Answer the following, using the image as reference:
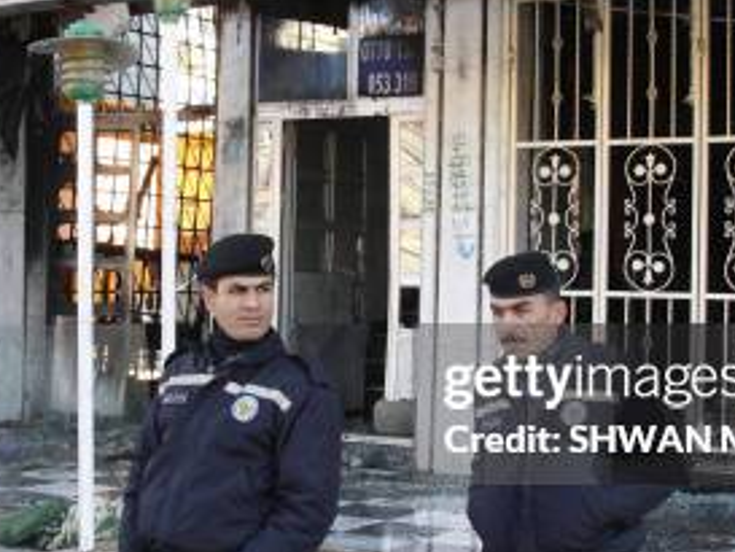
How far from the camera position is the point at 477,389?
4.60 m

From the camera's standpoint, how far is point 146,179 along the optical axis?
45.8 ft

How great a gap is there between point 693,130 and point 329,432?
6.24 metres

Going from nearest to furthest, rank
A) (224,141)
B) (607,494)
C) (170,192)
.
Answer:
(607,494) → (170,192) → (224,141)

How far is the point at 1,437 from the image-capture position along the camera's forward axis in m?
12.1

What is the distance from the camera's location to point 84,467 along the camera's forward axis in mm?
7104

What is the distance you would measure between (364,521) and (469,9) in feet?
12.0

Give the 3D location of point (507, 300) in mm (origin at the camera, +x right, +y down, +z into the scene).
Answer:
(371, 64, 4095)

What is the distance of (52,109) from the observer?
536 inches

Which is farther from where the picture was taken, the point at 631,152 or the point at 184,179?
the point at 184,179

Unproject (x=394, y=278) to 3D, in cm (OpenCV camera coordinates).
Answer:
(19, 2, 1073)

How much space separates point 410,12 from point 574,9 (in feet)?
3.94

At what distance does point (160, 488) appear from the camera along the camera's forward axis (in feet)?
13.0

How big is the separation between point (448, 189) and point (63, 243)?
4.92 metres

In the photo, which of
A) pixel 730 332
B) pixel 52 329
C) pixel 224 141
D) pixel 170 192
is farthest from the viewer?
pixel 52 329

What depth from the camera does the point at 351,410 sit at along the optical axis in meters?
12.3

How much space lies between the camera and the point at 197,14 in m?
14.6

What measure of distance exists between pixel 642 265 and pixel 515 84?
1.44m

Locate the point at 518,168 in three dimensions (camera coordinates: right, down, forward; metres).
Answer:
(0.99, -0.71, 10.08)

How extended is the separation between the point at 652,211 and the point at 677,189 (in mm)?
205

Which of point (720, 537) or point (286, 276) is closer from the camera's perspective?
point (720, 537)

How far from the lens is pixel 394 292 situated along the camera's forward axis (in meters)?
10.7

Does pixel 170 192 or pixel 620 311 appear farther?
pixel 620 311
